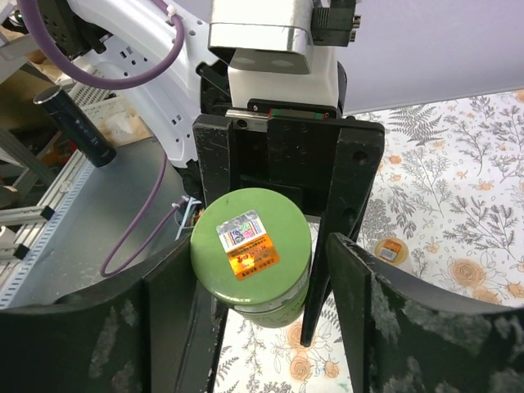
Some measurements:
the orange label near (255, 255) width, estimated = 1.2 cm
object length the orange label near (255, 255) = 1.8 cm
the lid near (273, 214) grasp width = 4.7 cm
the lid near (273, 214) z distance from camera = 13.1 cm
the lid near (273, 214) to the orange label near (255, 255) straight line = 1.9 cm
measured depth of the orange label near (255, 255) = 12.4 cm
